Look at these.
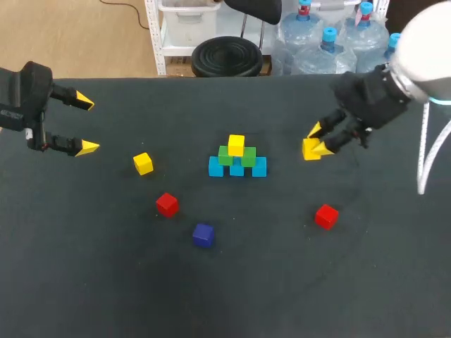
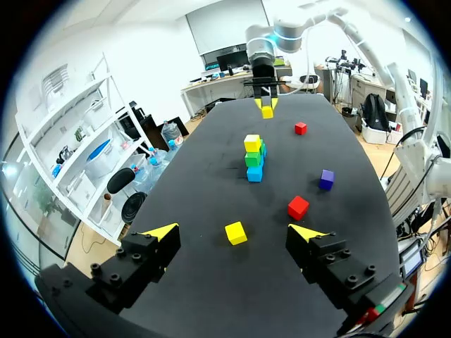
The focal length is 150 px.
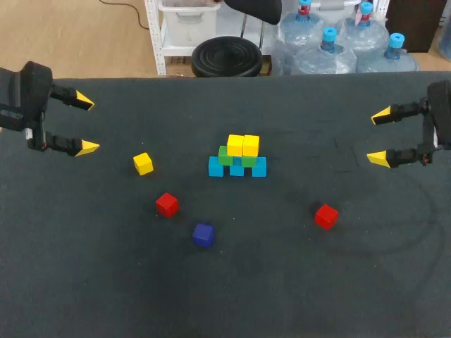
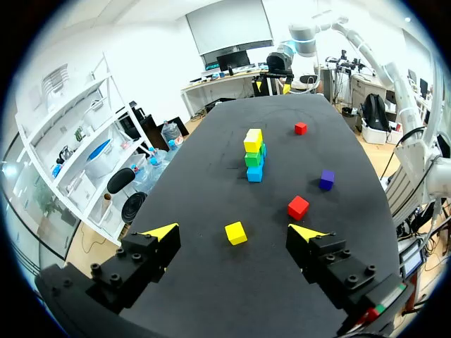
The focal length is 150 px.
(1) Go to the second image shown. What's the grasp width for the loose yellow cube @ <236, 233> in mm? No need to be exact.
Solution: 33 millimeters
